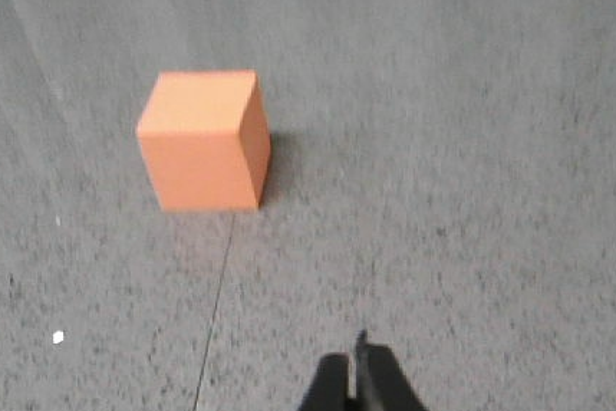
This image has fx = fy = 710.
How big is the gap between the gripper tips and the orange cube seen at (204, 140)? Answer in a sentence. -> The distance from the fingertips to the orange cube seen at (204, 140) is 0.300 metres.
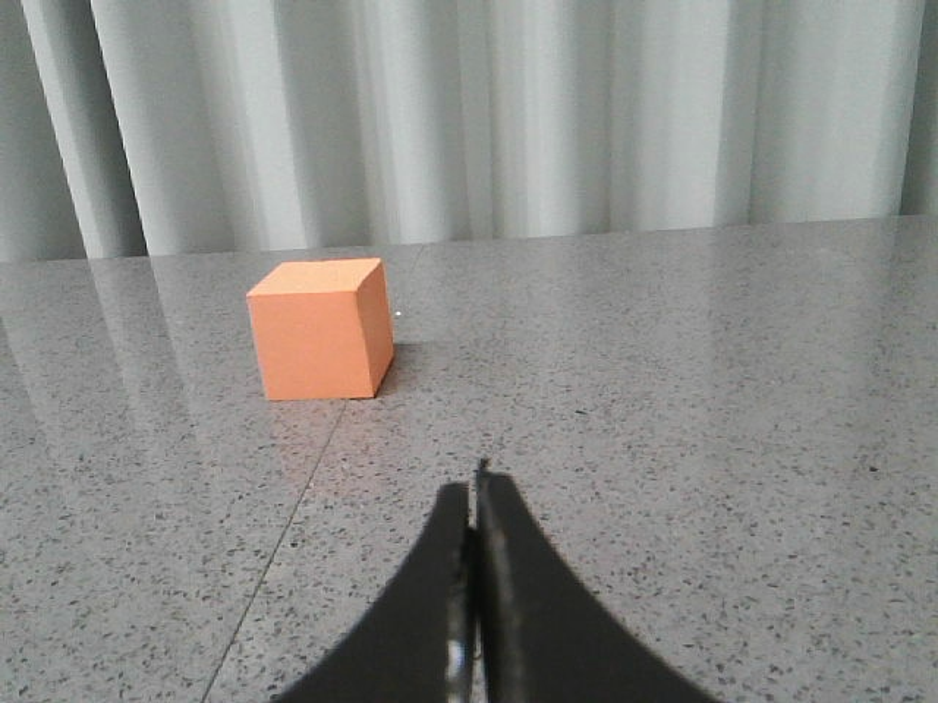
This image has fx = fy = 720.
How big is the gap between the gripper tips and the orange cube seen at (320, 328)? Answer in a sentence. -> The distance from the fingertips to the orange cube seen at (320, 328) is 0.277 metres.
